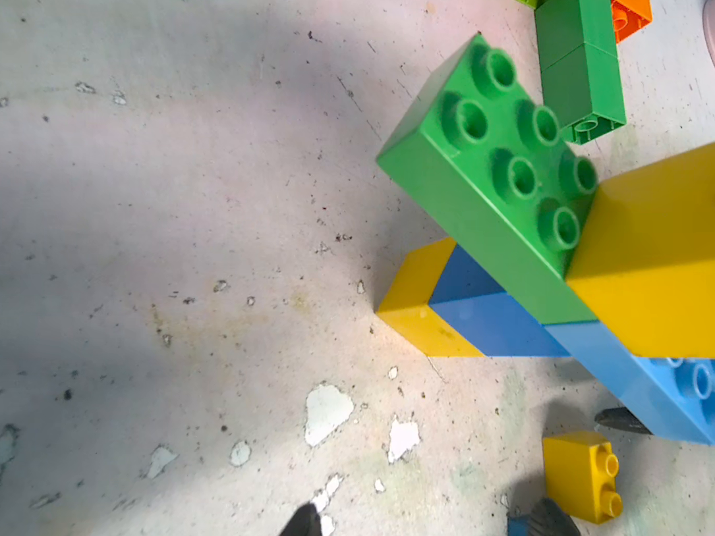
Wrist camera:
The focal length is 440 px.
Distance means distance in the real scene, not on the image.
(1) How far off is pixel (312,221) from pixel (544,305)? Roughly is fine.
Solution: Approximately 10 cm
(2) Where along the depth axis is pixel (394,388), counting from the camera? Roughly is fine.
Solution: Approximately 18 cm
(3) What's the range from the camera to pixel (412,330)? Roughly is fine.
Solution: Approximately 18 cm
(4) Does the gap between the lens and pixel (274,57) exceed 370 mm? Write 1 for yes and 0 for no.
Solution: 0
